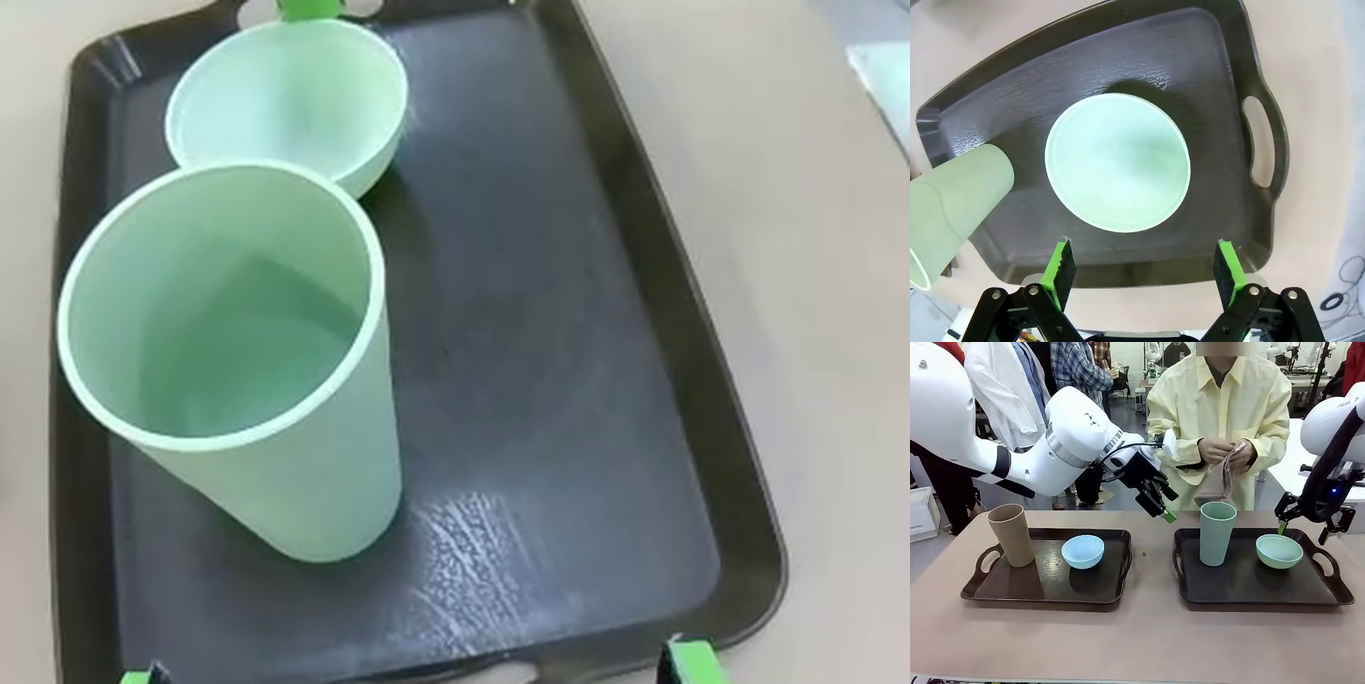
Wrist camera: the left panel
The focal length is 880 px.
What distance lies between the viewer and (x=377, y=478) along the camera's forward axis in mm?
290

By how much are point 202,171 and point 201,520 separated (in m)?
0.174

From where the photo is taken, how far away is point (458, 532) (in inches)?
13.85

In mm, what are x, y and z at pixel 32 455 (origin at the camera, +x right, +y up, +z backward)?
(-196, -52, -376)

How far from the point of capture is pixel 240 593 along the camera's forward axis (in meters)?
0.342

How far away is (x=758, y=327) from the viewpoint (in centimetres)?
39.7

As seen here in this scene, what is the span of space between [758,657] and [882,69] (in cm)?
53.8

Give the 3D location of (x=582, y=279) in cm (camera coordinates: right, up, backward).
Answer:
(5.9, 2.9, -40.7)

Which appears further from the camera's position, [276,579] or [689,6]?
[689,6]

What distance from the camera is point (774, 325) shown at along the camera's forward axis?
39.7 cm

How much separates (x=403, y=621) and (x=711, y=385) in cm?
15.9

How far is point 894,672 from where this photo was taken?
32.0cm

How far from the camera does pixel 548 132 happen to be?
0.450 metres

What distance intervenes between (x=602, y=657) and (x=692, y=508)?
76 millimetres

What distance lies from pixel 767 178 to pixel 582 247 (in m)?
0.113

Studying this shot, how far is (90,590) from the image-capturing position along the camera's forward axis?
33.1 cm

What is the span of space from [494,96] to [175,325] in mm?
254

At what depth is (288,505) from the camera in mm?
253

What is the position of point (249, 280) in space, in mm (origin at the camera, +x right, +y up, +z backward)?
(-66, 20, -280)

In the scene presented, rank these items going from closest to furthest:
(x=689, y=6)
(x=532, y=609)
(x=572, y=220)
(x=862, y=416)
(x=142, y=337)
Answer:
(x=142, y=337), (x=532, y=609), (x=862, y=416), (x=572, y=220), (x=689, y=6)

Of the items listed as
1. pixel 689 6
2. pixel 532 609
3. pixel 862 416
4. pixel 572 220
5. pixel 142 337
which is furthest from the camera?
pixel 689 6

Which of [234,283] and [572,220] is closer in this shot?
[234,283]
